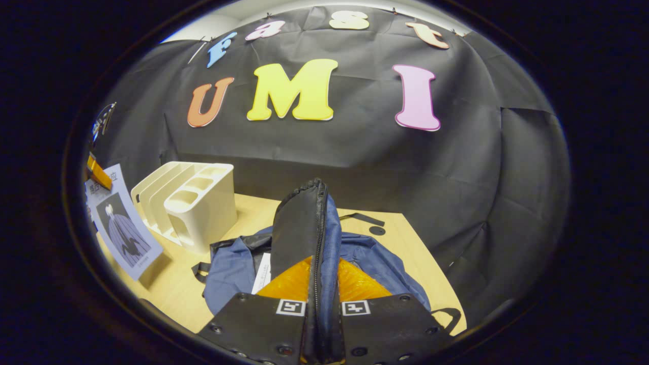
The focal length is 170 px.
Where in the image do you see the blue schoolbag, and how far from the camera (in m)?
[233,269], 0.270 m

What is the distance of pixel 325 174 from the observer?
60.2 cm

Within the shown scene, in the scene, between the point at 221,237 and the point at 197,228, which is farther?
the point at 221,237

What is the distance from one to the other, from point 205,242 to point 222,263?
7.8 cm

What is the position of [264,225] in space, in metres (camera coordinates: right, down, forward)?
(-0.184, 0.148, 0.478)

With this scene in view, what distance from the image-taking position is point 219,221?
0.370m

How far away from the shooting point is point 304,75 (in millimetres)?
519

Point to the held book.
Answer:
(123,228)

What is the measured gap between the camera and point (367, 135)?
20.86 inches

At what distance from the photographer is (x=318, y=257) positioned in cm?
11.7

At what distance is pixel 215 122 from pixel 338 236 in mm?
817

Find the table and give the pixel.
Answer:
[162,284]

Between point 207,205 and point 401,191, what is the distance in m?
0.614

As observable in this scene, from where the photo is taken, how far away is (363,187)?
59.7cm

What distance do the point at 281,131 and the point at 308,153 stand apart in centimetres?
14.5

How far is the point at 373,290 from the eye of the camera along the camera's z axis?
0.077 metres

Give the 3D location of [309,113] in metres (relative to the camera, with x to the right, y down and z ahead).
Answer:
(-0.051, -0.283, 0.558)

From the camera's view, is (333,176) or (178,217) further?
(333,176)

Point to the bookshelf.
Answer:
(195,202)

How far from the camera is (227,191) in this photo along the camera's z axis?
41.0 centimetres

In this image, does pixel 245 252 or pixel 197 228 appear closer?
pixel 197 228
